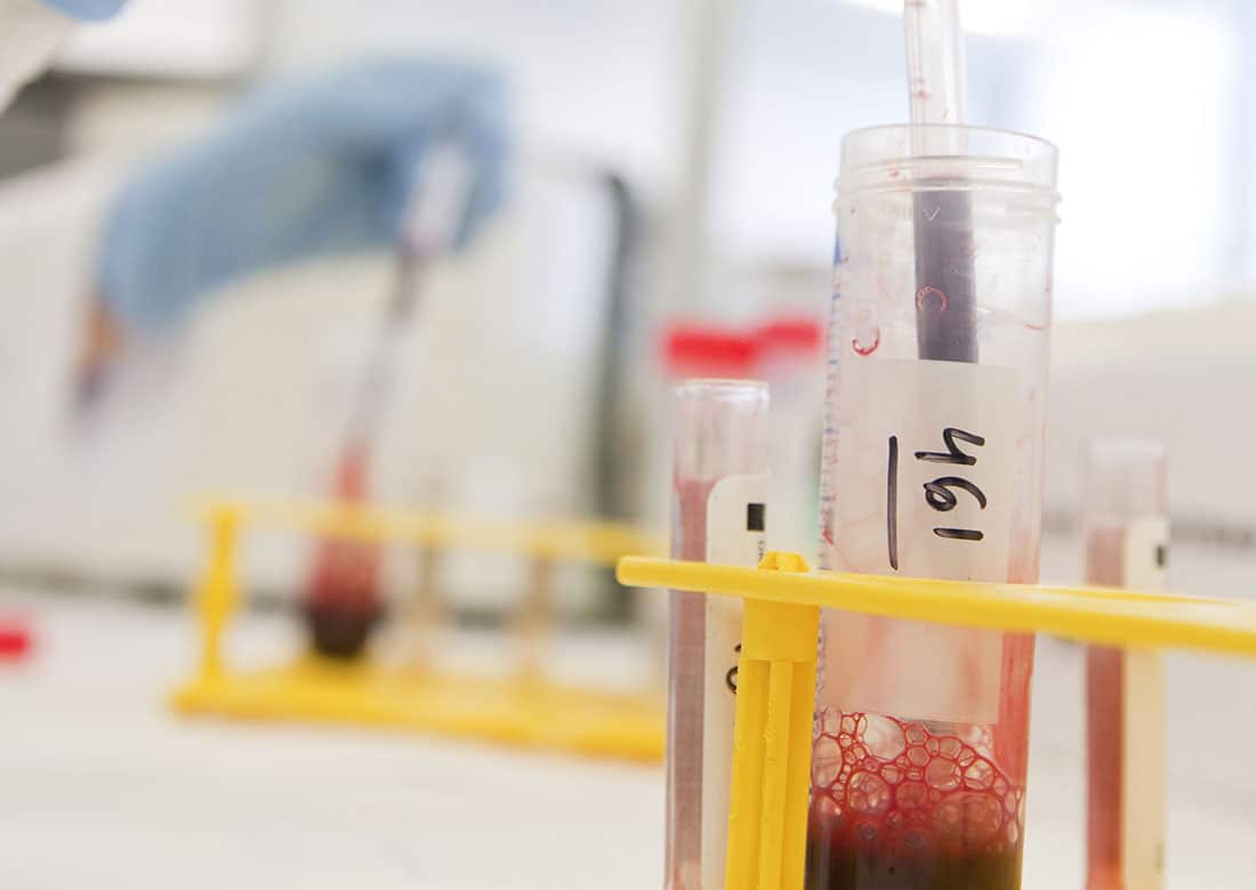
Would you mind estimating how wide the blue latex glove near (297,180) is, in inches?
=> 3.2 in
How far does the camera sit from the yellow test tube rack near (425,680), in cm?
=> 63.7 cm
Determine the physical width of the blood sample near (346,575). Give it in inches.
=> 1.0 in
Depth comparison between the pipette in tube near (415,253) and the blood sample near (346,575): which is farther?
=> the pipette in tube
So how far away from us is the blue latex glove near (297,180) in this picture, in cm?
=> 80.8 cm
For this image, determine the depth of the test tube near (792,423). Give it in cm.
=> 59.5 cm
